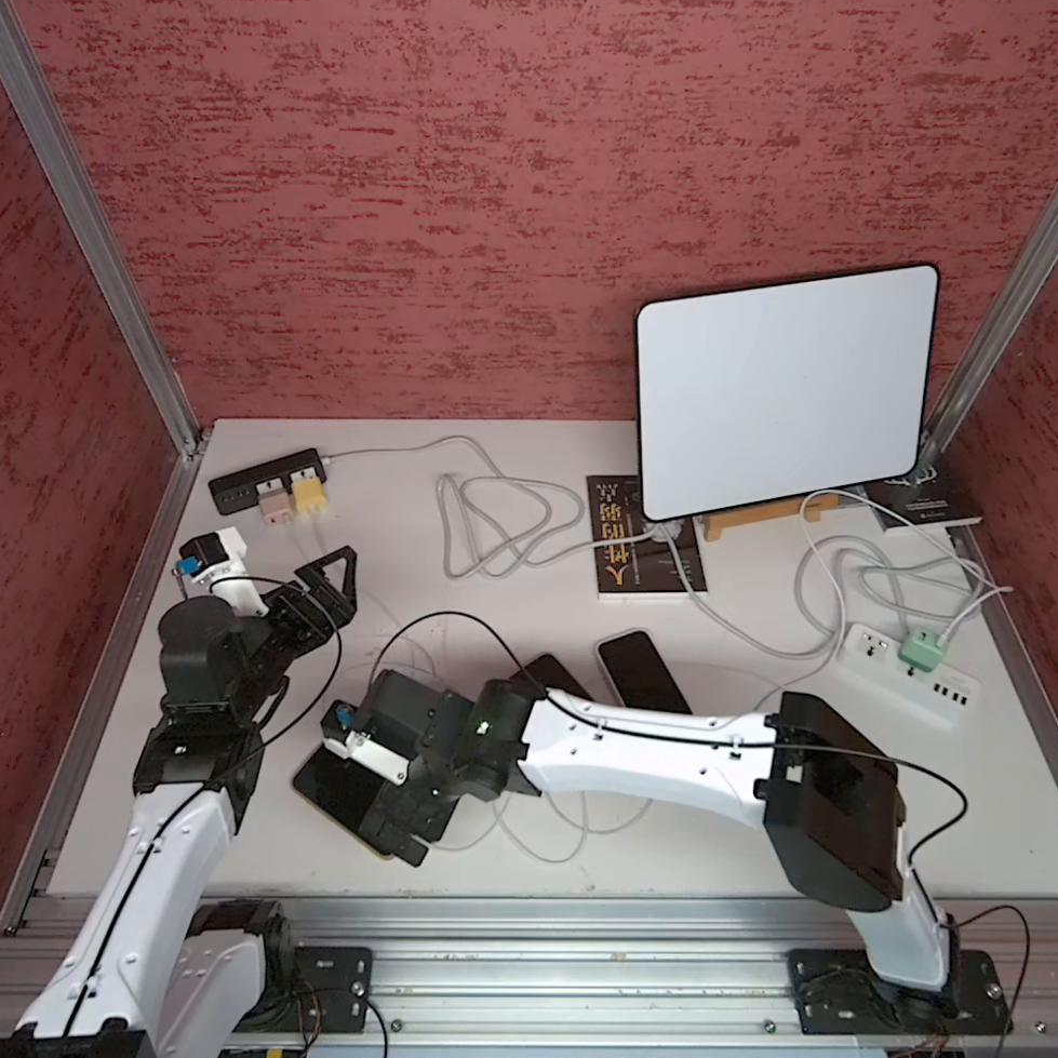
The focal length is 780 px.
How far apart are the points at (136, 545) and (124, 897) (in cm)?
75.2
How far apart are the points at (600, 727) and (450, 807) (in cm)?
24.8
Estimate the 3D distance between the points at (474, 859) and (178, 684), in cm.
39.9
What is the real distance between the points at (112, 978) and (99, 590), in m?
0.698
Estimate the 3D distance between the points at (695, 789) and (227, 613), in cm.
37.9
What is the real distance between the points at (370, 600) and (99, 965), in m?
0.618
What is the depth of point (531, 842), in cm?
84.5
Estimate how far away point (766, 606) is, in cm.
104.0
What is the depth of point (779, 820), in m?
0.501
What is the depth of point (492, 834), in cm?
84.9
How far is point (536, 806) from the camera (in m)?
0.871
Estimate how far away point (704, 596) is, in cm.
103.8
